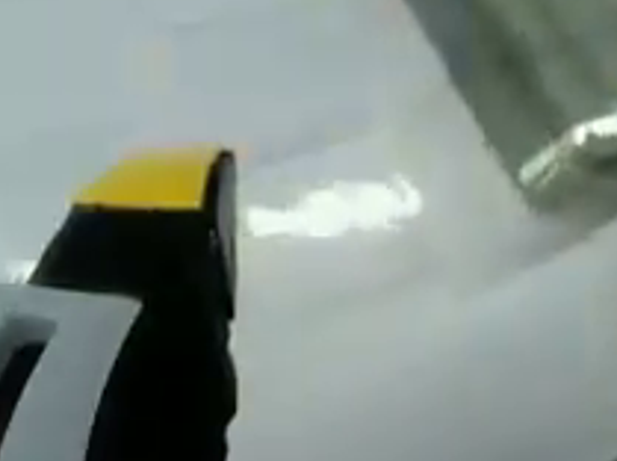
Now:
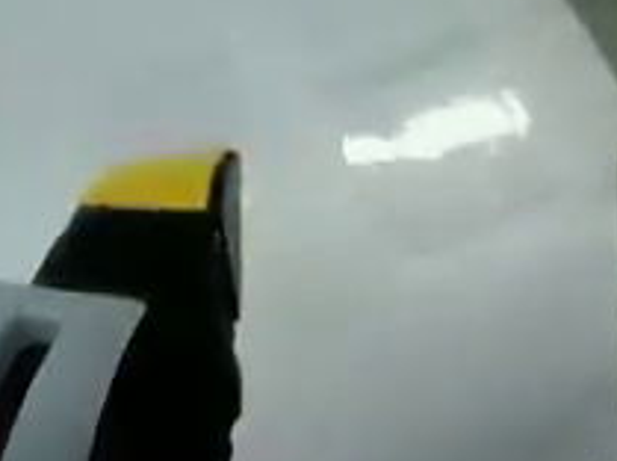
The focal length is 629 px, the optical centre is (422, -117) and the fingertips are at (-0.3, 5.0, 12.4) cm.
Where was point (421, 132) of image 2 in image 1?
[317, 209]
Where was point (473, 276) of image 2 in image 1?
[370, 343]
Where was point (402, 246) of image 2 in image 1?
[303, 314]
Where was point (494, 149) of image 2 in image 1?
[388, 227]
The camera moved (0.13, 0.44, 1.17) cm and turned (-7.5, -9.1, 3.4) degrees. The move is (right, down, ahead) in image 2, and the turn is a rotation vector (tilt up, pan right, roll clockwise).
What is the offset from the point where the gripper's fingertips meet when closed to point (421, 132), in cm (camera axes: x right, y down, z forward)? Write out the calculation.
Match in image 1: (317, 209)
Lens distortion: too large to triangulate
Estimated depth: about 16.8 cm
Right of the camera: about 0.0 cm
Down from the camera: about 7.0 cm
Offset = (right, down, depth) - fingertips = (0.0, 7.0, 16.8) - (-0.3, 5.0, 12.4) = (0.3, 2.0, 4.4) cm
Would closing now pinch that exact spot? no
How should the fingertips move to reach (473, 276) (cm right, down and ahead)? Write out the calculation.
Match in image 1: (370, 343)
Lens distortion: too large to triangulate
Estimated depth: about 14.1 cm
Right of the camera: about 1.4 cm
Down from the camera: about 10.3 cm
Offset = (right, down, depth) - fingertips = (1.4, 10.3, 14.1) - (-0.3, 5.0, 12.4) = (1.7, 5.3, 1.7) cm
Would closing now pinch that exact spot? no
